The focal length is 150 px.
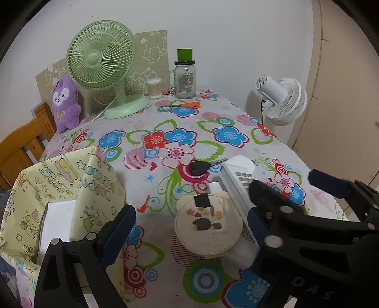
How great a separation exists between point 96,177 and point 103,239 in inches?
3.22

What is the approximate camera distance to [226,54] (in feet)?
1.718

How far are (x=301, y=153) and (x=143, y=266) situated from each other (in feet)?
4.578

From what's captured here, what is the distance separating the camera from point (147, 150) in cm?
28.7

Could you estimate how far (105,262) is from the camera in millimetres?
57

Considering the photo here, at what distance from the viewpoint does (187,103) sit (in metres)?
0.450

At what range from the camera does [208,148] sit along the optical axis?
0.284 meters

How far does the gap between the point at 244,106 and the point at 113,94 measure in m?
0.690

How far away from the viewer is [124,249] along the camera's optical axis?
15.2 centimetres

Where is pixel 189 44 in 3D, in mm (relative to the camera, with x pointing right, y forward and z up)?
(-6, 449, 505)

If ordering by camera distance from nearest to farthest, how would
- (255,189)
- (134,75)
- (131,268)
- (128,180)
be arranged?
(255,189) → (131,268) → (128,180) → (134,75)

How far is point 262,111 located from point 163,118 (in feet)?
1.722

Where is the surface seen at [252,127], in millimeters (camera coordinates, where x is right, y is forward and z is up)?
(158, 346, 99)

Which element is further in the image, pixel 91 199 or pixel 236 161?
pixel 236 161

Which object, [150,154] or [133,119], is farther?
[133,119]

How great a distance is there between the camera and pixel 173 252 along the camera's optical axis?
153 millimetres

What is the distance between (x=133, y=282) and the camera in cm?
12.2
